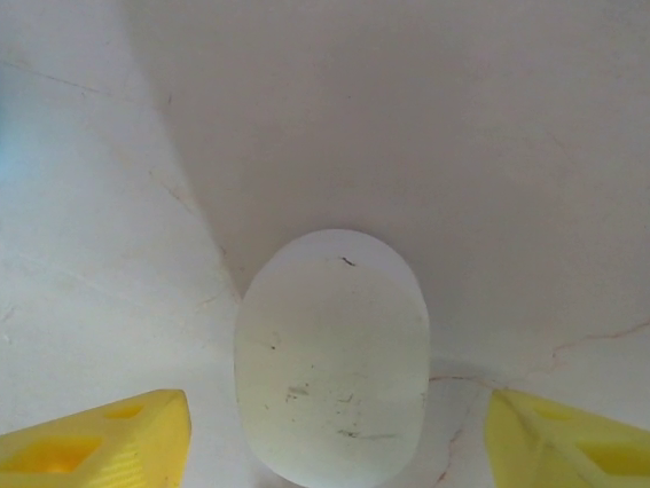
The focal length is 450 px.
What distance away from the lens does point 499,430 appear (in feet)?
0.281

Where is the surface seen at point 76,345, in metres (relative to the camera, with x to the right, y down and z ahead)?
(-0.071, 0.029, 0.129)

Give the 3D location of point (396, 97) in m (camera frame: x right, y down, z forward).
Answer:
(0.015, -0.030, 0.094)

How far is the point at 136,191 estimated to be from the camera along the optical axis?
0.109 meters

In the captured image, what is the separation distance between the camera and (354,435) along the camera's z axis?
0.296 ft

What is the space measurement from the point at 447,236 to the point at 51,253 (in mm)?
102

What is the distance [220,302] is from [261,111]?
1.96 inches

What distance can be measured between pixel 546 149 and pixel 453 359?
0.055m

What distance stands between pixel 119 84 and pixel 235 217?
0.039m

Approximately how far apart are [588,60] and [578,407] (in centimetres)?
8.4

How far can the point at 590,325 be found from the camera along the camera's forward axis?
0.347ft

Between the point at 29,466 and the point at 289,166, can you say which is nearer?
the point at 29,466

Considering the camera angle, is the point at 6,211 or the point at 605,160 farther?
the point at 6,211

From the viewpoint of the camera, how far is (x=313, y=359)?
0.287ft

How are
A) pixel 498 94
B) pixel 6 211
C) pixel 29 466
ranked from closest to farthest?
pixel 29 466 → pixel 498 94 → pixel 6 211

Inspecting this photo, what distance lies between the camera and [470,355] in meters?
0.113

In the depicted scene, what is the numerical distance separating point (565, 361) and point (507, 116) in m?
0.062

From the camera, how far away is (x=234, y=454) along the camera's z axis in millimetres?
136

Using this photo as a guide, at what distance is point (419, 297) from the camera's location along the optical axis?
0.093m

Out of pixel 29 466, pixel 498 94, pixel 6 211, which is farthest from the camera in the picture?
pixel 6 211

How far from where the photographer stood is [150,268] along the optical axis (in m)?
0.116

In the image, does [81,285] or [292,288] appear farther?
[81,285]

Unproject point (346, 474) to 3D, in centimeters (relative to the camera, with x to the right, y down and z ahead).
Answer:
(0.5, 4.8, 9.3)
